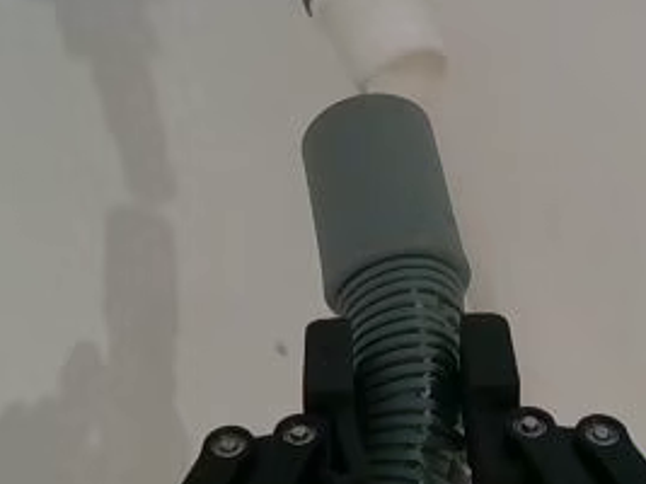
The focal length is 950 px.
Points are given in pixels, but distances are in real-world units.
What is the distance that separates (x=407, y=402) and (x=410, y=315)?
1.6cm

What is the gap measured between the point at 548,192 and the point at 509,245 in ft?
0.102

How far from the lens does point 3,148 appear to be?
0.293 m

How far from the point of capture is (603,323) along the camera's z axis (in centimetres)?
43.8

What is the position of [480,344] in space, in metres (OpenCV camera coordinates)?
(0.027, 0.017, 0.161)

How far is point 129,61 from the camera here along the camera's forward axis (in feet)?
1.127

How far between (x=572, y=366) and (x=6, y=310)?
0.859 ft

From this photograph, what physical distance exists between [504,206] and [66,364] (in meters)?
0.240

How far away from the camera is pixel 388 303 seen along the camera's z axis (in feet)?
0.557

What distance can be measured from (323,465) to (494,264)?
297mm

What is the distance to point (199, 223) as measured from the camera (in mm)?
330

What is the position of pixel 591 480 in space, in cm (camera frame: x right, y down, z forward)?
(4.1, 3.6, 14.2)

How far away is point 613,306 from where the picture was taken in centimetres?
43.8

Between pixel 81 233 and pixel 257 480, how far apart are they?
17.1 cm

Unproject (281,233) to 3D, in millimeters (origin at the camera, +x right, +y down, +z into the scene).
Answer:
(-15, -3, 353)

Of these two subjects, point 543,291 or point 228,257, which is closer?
point 228,257

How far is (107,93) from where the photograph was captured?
33.0 centimetres

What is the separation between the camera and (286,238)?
0.353m

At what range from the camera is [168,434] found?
0.285 metres
